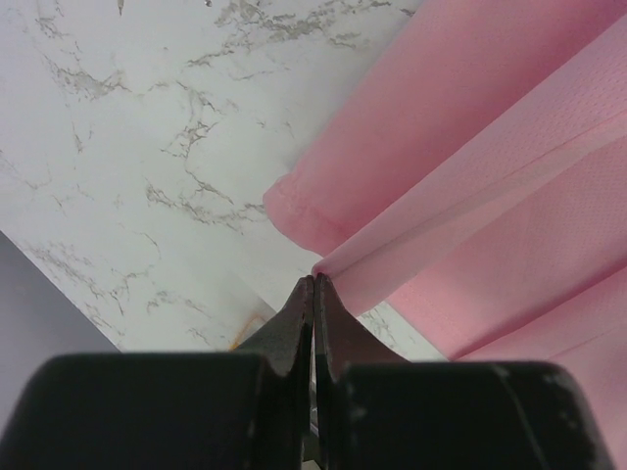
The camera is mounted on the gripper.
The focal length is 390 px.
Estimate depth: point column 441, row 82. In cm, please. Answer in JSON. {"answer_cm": 15.3}
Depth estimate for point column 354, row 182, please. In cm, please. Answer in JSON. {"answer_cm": 18.7}
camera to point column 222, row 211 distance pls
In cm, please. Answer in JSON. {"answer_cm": 23.6}
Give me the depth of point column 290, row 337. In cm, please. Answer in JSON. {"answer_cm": 8.7}
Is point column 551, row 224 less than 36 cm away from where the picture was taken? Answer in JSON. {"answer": true}
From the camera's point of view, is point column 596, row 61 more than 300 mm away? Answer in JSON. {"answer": false}
